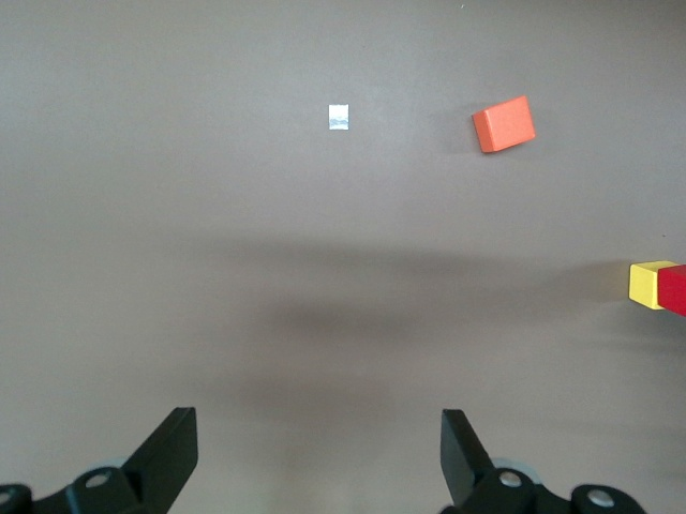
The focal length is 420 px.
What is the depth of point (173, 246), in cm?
55.7
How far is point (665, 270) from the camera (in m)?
0.503
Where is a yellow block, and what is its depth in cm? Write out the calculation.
Pixel: (644, 272)
Edges: (641, 303), (655, 261)
Apparent span = sqrt((655 - 641)**2 + (303 - 261)**2) = 44 px
Actual span ~ 5.9 cm
Depth = focal length * actual span / apparent span = 420 * 5.9 / 44 = 56.3 cm
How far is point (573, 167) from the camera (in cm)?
52.8
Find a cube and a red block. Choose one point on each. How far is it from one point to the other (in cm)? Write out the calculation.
Cube: pixel (504, 125), depth ~ 47.2 cm
Red block: pixel (670, 277), depth ~ 49.4 cm
Difference in the image plane ~ 27.2 cm
Depth difference = 49.4 - 47.2 = 2.2 cm
Distance = sqrt(difference in the image plane**2 + depth difference**2) = sqrt(27.2**2 + 2.2**2) = 27.3 cm
